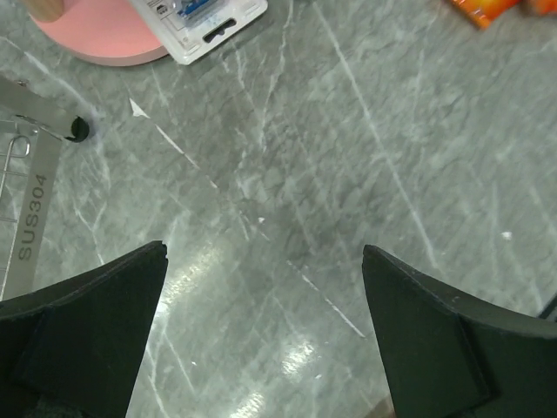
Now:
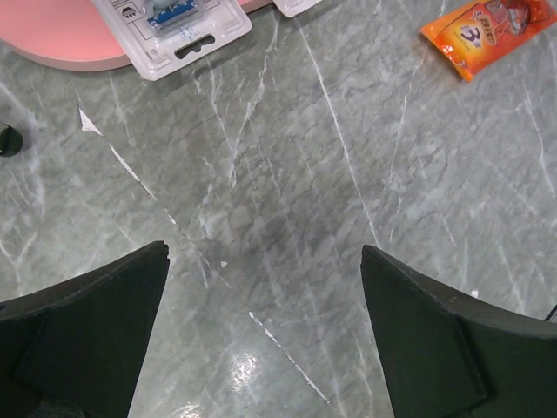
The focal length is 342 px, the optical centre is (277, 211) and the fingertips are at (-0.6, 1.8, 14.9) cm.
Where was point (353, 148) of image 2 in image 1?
[373, 106]
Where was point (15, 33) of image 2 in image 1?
[75, 40]
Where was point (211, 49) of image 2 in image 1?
[233, 31]
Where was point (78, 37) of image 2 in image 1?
[123, 36]
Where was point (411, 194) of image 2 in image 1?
[433, 144]
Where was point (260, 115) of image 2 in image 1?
[283, 85]
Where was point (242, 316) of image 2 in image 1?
[281, 264]
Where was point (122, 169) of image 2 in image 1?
[168, 145]
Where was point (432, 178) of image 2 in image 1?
[454, 127]
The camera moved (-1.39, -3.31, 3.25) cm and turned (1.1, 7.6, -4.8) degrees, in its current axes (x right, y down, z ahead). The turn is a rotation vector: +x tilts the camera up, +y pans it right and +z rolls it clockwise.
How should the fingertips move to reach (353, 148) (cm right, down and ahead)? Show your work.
In image 1: (373, 106)
Lens distortion: small
Without the rotation = (373, 106) rotated by (-1.1, -7.6, 4.8) degrees = (333, 122)
Parallax in y = 122 − 148 = -26 px
Pixels from centre = 122 − 211 = -89 px
Depth = (focal length × move down − pixels from centre × move ahead) ÷ parallax = (342 × (-3.31) − (-89) × 3.25) ÷ (-26) = (-1132.02 − (-289.25)) ÷ (-26) = -842.77 ÷ (-26) = 32.4 cm
Right of the camera = (x − centre x) × depth ÷ focal length = (353 − 277) × 32.4 ÷ 342 = 7.2 cm
Down from the camera = (y − centre y) × depth ÷ focal length = (148 − 211) × 32.4 ÷ 342 = -6.0 cm
From the fingertips = (right, down, depth) − fingertips = (7.2, -6.0, 32.4) − (-0.6, 1.8, 14.9) = (7.8, -7.8, 17.5) cm
Between the fingers? no
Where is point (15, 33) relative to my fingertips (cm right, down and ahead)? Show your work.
In image 1: (75, 40)
Lens distortion: small, but the parallax is too slight for a reliable depth
Estimated depth ≈ 25.0 cm
Right of the camera ≈ -19.4 cm
Down from the camera ≈ -13.1 cm
From the fingertips = (right, down, depth) − fingertips = (-19.4, -13.1, 25.0) − (-0.6, 1.8, 14.9) = (-18.8, -14.9, 10.1) cm
Between the fingers? no
